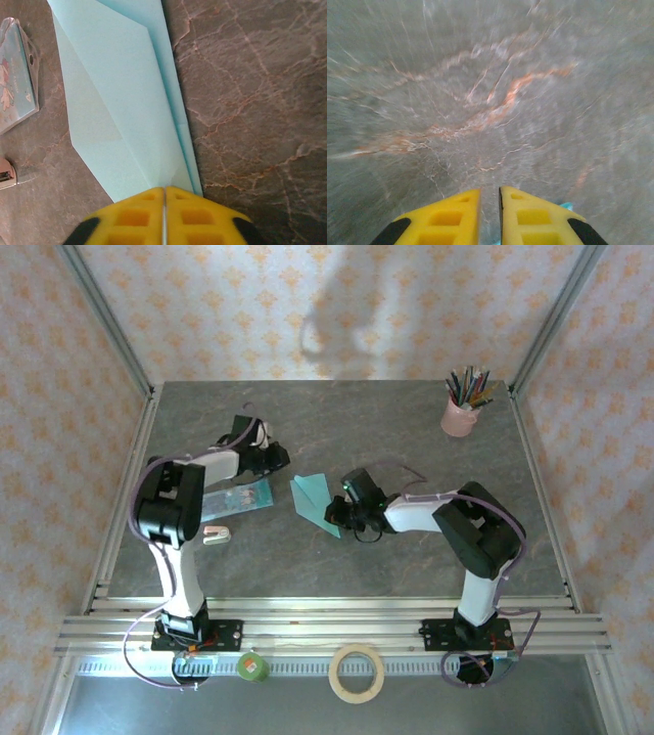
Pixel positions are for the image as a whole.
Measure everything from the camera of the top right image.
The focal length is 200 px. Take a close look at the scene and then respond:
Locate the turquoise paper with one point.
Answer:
[566,205]

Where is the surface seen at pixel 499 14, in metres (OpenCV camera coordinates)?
(0.007, -0.068, 0.125)

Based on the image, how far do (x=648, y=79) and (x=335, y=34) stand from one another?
0.350 m

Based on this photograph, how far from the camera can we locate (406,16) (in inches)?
3.67

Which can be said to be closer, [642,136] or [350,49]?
[350,49]

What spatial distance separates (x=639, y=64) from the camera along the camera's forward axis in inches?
10.14

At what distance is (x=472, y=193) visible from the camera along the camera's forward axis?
0.274 ft

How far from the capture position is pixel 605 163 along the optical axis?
213 millimetres

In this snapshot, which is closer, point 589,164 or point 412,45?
point 412,45

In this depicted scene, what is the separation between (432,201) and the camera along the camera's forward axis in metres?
0.103

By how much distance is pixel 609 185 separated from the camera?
221 mm

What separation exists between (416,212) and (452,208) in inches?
0.48

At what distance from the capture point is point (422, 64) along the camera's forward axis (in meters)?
0.098

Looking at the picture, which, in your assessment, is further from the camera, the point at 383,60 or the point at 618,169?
the point at 618,169

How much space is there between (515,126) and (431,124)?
5.8cm

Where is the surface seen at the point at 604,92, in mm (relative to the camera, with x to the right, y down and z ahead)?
(121, -32, 207)

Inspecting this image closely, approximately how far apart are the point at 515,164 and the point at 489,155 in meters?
0.024

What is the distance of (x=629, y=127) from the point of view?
247 millimetres
